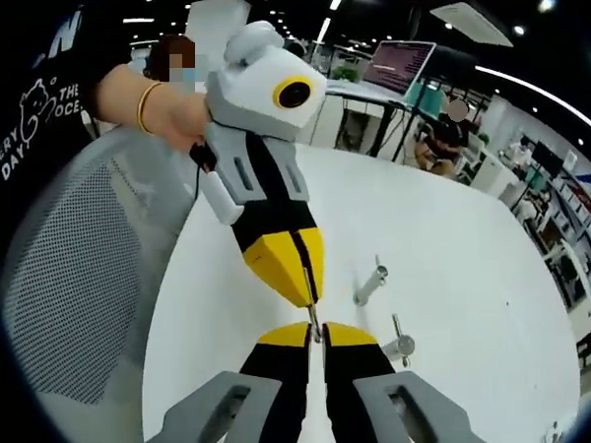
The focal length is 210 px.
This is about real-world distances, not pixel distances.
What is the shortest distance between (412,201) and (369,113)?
5.668 ft

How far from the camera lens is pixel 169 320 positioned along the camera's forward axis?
17.5cm

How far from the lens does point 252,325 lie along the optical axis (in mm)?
191

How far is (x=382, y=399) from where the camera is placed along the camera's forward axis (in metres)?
0.040

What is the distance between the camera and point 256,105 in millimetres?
121

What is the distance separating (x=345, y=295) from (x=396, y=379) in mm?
190

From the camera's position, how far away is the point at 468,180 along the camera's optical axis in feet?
8.427

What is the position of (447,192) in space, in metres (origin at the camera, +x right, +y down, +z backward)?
(0.452, -0.093, -0.502)

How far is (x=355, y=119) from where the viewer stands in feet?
6.529

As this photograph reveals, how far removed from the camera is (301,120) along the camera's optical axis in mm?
151

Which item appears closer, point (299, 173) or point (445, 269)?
point (299, 173)

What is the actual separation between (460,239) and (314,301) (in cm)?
40.8

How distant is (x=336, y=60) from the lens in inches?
137.93

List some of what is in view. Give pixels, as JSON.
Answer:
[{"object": "thin cotter pin", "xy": [310, 307]}]

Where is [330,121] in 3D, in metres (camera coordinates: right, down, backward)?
(0.321, -0.954, -1.812)

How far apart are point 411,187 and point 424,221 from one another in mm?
134

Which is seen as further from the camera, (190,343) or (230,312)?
(230,312)
